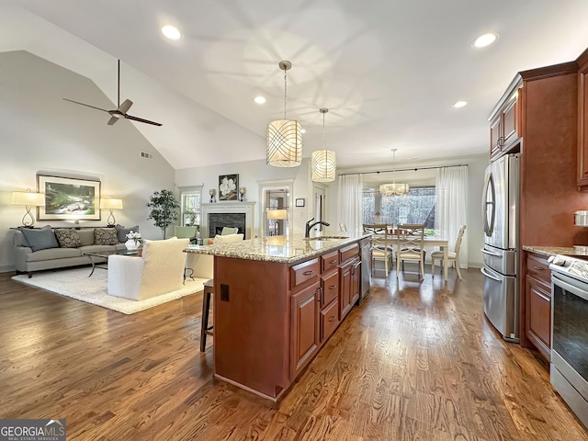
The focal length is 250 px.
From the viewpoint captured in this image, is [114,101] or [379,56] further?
[114,101]

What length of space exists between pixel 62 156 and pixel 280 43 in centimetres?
628

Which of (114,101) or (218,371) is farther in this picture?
(114,101)

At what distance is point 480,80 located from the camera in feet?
9.29

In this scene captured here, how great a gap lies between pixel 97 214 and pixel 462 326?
798cm

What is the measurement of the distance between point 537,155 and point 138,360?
377cm

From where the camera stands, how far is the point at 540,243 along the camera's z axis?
2.23m

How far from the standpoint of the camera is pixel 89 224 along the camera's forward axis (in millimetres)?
6398

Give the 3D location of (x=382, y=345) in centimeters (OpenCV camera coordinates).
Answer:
(80, 113, 228)

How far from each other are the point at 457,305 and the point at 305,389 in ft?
8.72

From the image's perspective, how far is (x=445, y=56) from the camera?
247 cm

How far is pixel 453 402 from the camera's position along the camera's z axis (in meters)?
1.56

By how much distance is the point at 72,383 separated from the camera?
5.63 feet

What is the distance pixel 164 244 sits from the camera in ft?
11.1

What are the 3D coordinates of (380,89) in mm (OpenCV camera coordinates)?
(1075, -1621, 3131)

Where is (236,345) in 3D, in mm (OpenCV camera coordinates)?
(-387, 846, 1706)

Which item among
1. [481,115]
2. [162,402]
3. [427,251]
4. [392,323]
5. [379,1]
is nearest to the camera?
[162,402]

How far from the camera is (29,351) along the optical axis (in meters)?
2.11

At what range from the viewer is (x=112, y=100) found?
20.9 ft

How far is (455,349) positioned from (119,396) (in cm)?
259

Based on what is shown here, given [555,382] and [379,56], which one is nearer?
[555,382]

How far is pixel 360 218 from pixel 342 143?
238 centimetres

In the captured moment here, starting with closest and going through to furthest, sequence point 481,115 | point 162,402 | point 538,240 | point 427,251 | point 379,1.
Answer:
point 162,402
point 379,1
point 538,240
point 481,115
point 427,251
